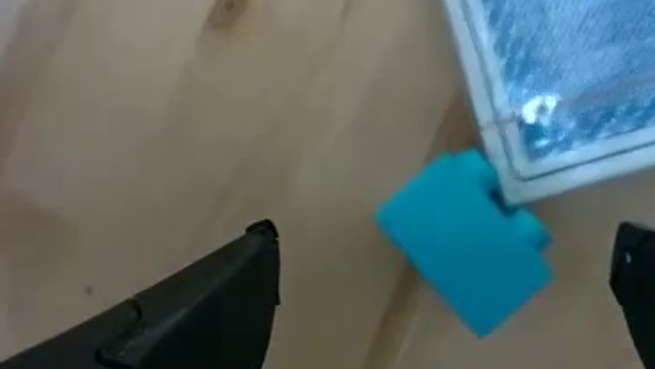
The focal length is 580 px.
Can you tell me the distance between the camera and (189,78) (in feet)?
0.478

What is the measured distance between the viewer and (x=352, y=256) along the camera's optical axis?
0.142m

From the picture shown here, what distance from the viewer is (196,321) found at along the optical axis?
0.245 feet

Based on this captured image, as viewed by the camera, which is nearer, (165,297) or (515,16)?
(165,297)

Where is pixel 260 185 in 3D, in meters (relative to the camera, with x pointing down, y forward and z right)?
(0.000, 0.144, -0.016)

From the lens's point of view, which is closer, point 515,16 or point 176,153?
point 515,16

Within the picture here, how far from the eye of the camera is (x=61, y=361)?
6.3 cm

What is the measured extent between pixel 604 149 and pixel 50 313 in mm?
137

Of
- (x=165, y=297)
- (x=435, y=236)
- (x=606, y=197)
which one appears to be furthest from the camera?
(x=606, y=197)

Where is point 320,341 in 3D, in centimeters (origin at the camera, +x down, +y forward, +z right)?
(3.8, 14.4, -0.1)

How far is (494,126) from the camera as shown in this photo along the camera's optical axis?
117 mm

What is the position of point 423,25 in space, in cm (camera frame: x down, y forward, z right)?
(-3.9, 13.7, 2.4)

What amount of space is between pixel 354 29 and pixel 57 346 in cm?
9.8

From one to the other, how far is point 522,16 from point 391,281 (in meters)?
0.069

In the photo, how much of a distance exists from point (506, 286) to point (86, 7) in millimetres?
121

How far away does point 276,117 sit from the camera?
0.143m

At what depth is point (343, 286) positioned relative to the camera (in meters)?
0.142

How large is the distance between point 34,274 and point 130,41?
6.2cm

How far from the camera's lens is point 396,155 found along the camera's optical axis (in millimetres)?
139

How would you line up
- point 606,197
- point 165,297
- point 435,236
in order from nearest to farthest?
1. point 165,297
2. point 435,236
3. point 606,197

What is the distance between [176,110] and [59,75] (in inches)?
1.23

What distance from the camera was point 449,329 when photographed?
139 millimetres
